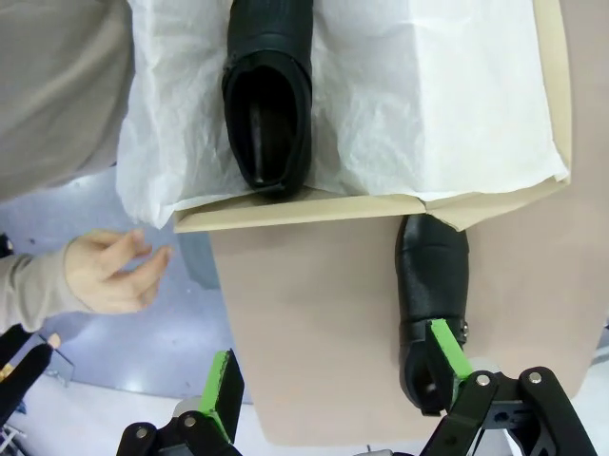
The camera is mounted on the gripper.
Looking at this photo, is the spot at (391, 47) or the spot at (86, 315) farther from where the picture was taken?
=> the spot at (86, 315)
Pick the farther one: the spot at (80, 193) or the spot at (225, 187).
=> the spot at (80, 193)
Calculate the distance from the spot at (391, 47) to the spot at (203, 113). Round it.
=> approximately 17 cm
